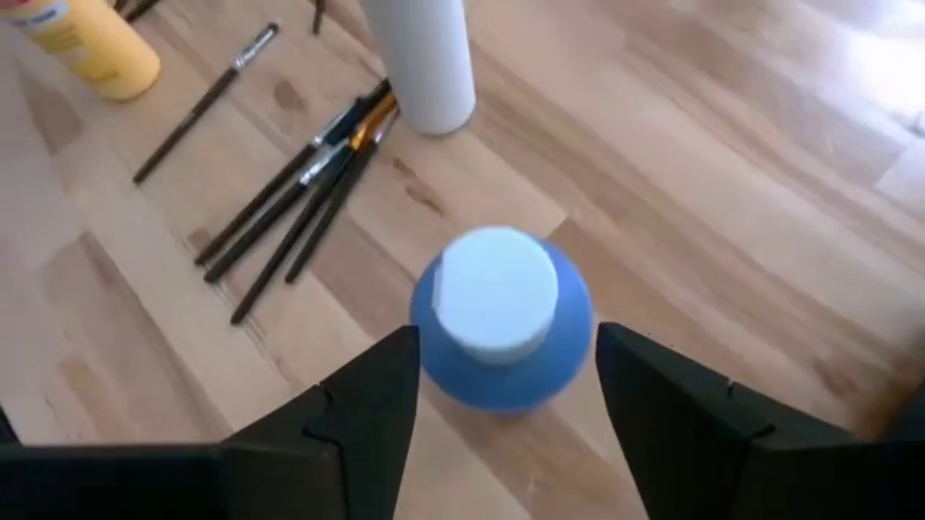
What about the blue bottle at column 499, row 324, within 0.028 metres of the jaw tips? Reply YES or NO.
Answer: YES
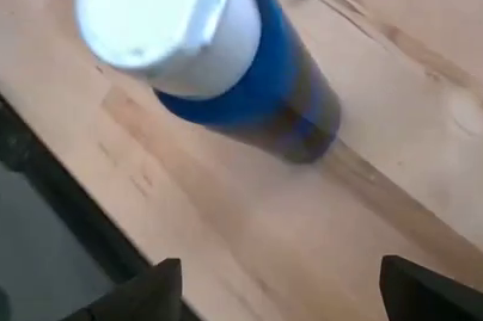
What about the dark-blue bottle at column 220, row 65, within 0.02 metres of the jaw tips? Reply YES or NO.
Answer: NO
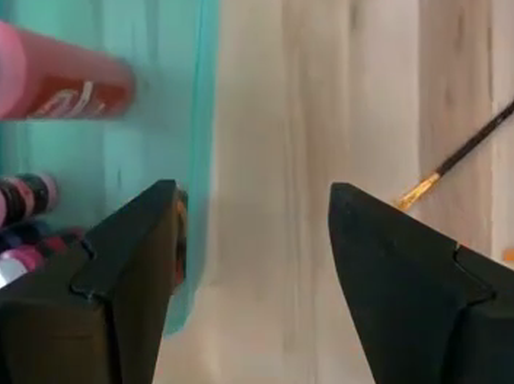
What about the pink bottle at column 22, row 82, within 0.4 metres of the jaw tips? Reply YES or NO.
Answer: YES
